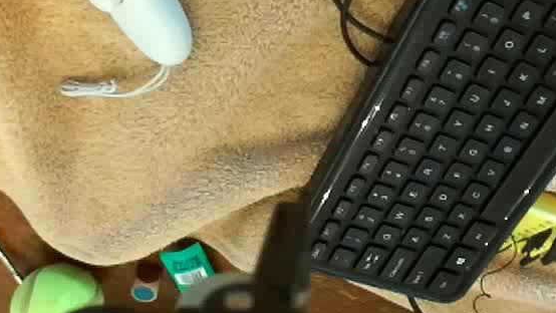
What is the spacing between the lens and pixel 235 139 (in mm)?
485

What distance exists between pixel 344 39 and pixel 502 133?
111 millimetres

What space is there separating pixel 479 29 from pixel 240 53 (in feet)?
0.45

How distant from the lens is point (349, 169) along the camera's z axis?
44.8 centimetres

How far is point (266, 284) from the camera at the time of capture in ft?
0.40

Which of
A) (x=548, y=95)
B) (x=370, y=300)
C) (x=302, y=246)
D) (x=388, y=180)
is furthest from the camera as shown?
(x=370, y=300)

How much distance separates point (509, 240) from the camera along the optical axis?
1.636 ft

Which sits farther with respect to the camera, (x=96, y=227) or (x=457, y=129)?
(x=96, y=227)

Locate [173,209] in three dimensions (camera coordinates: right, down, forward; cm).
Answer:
(-6.9, 3.5, 50.2)

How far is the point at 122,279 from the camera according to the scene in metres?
0.58

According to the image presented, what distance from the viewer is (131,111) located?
18.84 inches

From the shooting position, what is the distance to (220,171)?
48.8 cm

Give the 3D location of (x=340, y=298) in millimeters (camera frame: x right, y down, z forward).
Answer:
(50, 113, 583)

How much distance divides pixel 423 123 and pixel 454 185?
54 mm

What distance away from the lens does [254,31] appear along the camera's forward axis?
16.86 inches

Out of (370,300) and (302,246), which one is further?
(370,300)

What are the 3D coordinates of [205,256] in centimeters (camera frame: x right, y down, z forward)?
(-5.2, 7.3, 54.7)

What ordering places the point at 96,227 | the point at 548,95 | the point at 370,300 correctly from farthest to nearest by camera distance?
1. the point at 370,300
2. the point at 96,227
3. the point at 548,95

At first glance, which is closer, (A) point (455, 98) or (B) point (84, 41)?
(A) point (455, 98)

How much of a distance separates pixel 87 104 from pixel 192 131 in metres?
0.07

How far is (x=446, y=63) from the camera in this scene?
40.5cm

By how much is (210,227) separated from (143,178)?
0.224 ft

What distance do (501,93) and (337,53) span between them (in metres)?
0.10
